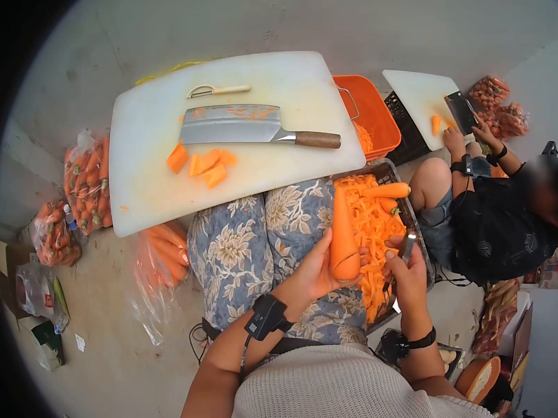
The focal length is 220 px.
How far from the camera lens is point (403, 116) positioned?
64.5 cm

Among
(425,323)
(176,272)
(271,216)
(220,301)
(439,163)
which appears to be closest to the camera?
(425,323)

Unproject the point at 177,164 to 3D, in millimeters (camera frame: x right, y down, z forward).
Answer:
(-188, -82, 355)

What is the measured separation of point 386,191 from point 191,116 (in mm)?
596

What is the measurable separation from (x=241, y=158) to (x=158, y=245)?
0.445m

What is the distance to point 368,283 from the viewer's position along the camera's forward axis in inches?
20.87

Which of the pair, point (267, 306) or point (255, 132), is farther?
point (255, 132)

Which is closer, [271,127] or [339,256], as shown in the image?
[339,256]

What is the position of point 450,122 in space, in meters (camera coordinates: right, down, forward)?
(0.646, -0.362, 0.588)

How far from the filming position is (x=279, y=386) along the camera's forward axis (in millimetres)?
224

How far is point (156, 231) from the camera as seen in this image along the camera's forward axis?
0.638m

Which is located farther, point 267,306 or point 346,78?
point 346,78

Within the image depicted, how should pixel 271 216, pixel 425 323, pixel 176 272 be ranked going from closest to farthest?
pixel 425 323 → pixel 271 216 → pixel 176 272

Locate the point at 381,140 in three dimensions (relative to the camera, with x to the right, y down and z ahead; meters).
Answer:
(0.361, -0.254, 0.686)

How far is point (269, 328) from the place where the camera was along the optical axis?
0.900 feet

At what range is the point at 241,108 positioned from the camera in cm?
40.2

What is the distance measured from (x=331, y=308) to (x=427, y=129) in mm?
657

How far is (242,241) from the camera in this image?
39.2 cm

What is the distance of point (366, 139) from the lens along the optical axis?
2.370 feet

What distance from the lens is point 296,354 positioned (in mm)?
286

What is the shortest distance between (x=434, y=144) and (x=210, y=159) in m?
0.680

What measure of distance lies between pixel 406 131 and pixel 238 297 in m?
0.778

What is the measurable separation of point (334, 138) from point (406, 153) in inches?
20.70
